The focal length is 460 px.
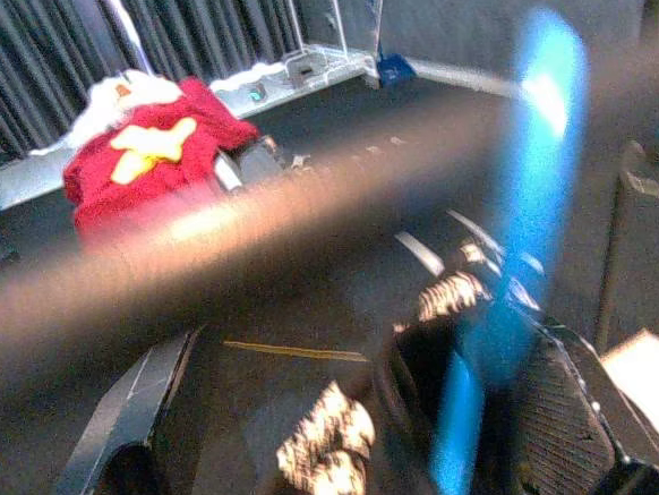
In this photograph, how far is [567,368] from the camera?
79 mm

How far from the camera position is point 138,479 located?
0.069m

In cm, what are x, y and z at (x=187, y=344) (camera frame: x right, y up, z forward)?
(-2.7, -1.9, 8.8)

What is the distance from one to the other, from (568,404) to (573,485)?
0.040ft

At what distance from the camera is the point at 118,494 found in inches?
2.59

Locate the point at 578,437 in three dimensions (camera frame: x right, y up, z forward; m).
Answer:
(0.040, -0.031, 0.074)

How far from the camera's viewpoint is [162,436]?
0.234 ft

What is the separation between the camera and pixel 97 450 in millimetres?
67

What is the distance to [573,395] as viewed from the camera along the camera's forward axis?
0.076m

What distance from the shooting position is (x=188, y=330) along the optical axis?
9.1 cm

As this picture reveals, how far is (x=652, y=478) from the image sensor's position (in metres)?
0.063

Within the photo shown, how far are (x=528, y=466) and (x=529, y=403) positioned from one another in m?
0.011
